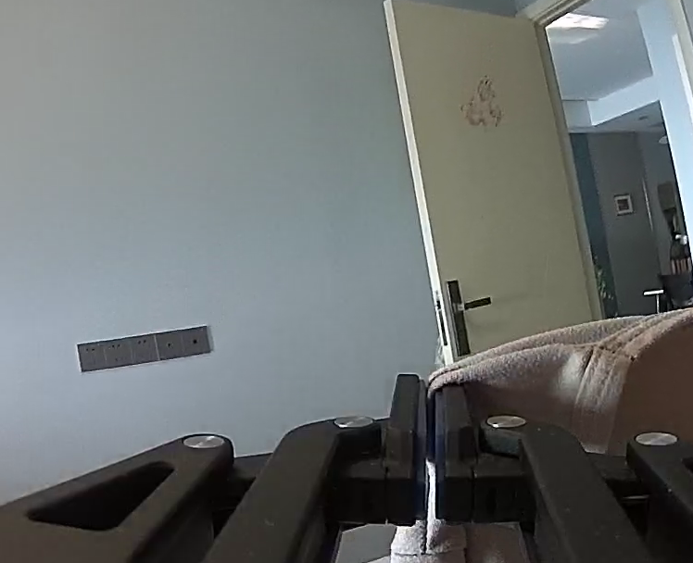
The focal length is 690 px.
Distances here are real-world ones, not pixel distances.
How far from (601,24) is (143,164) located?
2.18 meters

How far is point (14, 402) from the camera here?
6.282ft

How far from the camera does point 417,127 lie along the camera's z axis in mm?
2333

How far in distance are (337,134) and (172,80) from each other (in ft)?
2.01

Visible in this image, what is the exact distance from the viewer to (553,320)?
2.52 m

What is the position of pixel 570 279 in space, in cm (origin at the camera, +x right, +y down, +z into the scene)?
(86.1, -0.3, 257.6)

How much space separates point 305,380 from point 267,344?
0.558ft

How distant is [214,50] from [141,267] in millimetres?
781

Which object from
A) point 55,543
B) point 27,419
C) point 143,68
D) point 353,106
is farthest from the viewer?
point 353,106

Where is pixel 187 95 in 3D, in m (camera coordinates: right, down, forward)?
(-0.542, -0.610, 2.218)

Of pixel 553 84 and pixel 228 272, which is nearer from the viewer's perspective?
pixel 228 272

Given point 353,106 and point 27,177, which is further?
point 353,106

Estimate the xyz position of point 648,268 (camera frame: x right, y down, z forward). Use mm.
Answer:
(2211, -78, 4755)

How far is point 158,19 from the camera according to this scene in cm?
219.7

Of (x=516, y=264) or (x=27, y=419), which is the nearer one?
(x=27, y=419)

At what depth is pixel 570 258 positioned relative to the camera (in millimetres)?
2591

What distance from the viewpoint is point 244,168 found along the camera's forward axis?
2.27 m

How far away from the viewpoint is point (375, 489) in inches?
3.83

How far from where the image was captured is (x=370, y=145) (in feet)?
8.02

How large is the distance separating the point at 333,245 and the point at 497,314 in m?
0.62

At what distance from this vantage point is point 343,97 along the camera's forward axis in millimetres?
2429

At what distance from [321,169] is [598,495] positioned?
2326 mm

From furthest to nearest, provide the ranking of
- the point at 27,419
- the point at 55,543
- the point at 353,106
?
the point at 353,106 → the point at 27,419 → the point at 55,543
